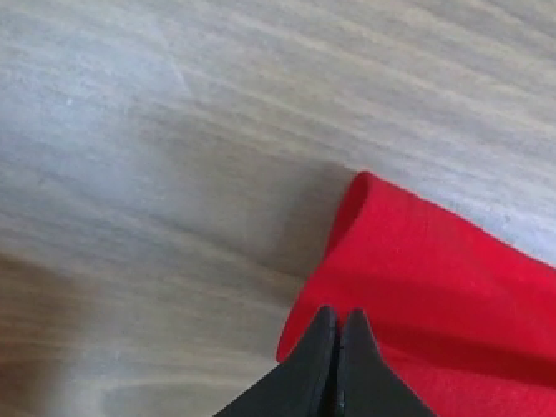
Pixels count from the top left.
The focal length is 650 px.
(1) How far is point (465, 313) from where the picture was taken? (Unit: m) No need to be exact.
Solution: 0.20 metres
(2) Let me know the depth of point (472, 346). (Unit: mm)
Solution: 206 millimetres
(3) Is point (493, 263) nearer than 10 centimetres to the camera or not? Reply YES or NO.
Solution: NO
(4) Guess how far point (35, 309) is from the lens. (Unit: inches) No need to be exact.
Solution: 8 inches
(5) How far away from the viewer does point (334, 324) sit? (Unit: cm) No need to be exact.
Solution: 13 centimetres
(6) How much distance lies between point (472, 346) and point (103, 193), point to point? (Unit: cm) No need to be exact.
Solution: 12 centimetres
